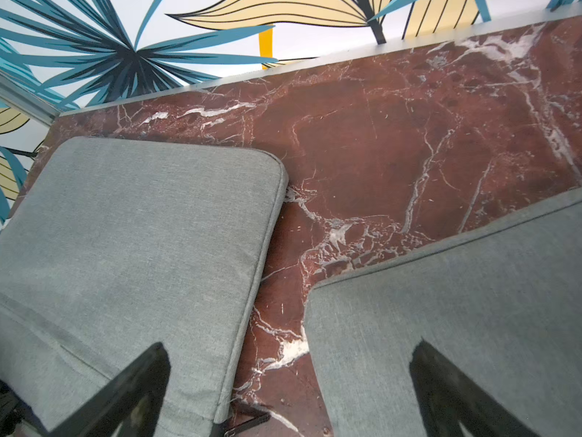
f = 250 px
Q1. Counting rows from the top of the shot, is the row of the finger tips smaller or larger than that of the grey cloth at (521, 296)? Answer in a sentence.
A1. The row number is larger for the finger tips.

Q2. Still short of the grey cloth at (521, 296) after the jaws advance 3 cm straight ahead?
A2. Yep.

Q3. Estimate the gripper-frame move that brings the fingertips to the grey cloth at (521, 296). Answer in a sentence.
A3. The fingertips will meet the grey cloth at (521, 296) after a gripper-frame move of 14.3 cm to the right, 2.2 cm down and 5.3 cm forward.

